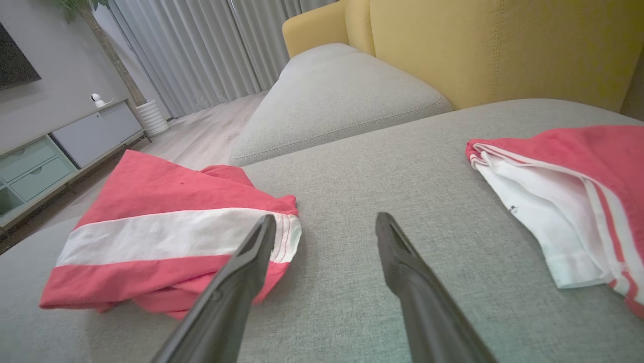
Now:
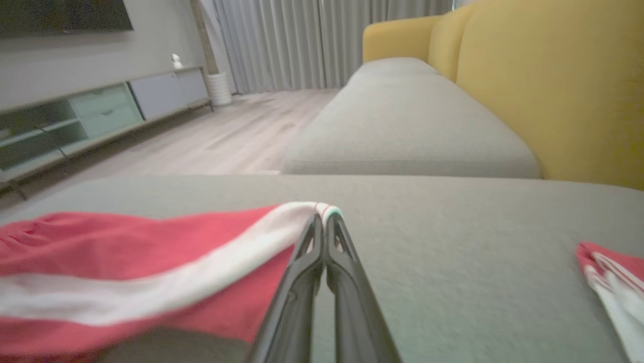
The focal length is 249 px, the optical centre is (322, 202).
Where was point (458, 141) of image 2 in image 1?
[378, 102]
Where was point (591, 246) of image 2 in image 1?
[473, 141]
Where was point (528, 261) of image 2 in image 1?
[430, 168]
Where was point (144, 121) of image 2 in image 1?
[79, 170]
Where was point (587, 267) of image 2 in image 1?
[471, 156]
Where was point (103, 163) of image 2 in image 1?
[46, 225]
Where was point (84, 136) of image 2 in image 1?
[17, 202]
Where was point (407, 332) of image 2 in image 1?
[340, 243]
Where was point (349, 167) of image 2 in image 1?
[290, 150]
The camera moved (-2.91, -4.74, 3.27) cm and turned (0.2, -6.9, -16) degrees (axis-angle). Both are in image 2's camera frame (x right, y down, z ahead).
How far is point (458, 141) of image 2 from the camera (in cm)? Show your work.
In image 1: (378, 102)
Lens distortion: small
Corrected for the turn = (378, 102) rotated by (-0.2, 6.9, 16) degrees = (437, 123)
Disparity in x = 437 - 458 = -21 px
Pixels from centre = 437 - 322 = 115 px
Depth = (focal length * move right - pixels from centre * move ahead) / disparity = (249 * (-2.91) - 115 * 3.27) / (-21) = (-724.59 - 376.05) / (-21) = -1100.64 / (-21) = 52.4 cm
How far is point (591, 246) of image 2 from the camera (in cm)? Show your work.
In image 1: (473, 141)
Lens distortion: too large to triangulate
Depth by eye ~ 18.8 cm
